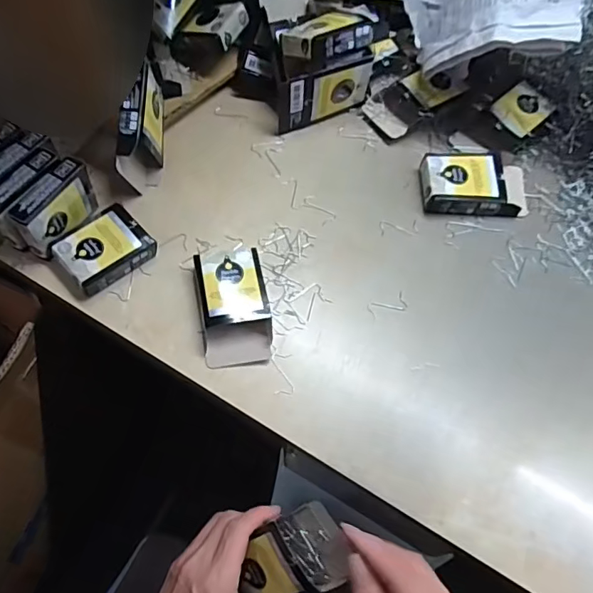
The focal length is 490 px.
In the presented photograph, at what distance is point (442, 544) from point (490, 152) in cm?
36.6

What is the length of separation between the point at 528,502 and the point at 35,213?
0.44 metres

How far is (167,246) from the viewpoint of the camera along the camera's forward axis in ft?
1.44

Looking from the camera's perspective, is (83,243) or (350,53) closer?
(83,243)

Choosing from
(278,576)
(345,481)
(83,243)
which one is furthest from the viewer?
(83,243)

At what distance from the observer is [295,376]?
401 mm

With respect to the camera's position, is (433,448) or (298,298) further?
(298,298)

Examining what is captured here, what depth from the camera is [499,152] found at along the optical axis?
0.51m

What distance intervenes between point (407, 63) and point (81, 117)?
341 mm

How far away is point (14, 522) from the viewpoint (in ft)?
1.69

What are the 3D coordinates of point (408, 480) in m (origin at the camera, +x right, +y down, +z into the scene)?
(0.085, 0.144, 0.374)

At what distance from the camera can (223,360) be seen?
1.303 ft

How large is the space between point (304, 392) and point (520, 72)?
0.41 m

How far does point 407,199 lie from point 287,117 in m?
0.14

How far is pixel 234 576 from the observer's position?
0.31 meters

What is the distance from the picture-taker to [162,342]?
0.40 meters

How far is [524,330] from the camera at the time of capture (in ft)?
1.48

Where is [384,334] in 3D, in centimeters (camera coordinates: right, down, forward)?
(7.4, 3.5, 43.1)

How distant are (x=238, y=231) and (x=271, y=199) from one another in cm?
4.8

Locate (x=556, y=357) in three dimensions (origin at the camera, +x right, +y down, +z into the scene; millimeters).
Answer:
(220, 56, 445)

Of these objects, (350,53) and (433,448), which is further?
(350,53)

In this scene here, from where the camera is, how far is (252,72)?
0.55 metres

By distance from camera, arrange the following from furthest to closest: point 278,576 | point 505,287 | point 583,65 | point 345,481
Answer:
1. point 583,65
2. point 505,287
3. point 345,481
4. point 278,576
